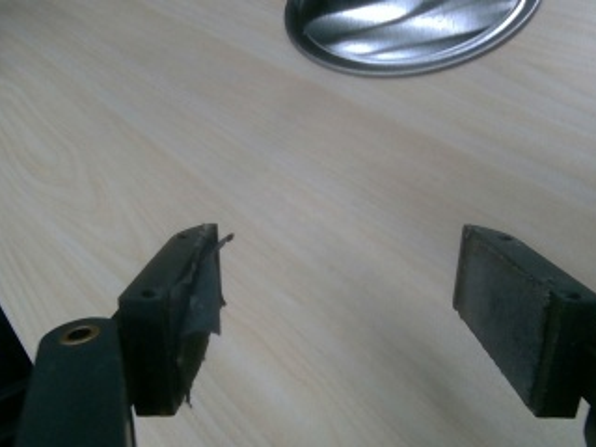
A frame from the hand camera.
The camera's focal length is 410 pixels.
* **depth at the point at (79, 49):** 0.300 m
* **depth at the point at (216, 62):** 0.252 m
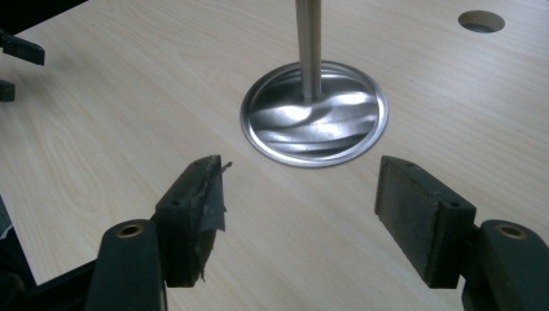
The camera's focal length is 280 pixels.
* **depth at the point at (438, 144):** 0.257 m
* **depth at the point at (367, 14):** 0.375 m
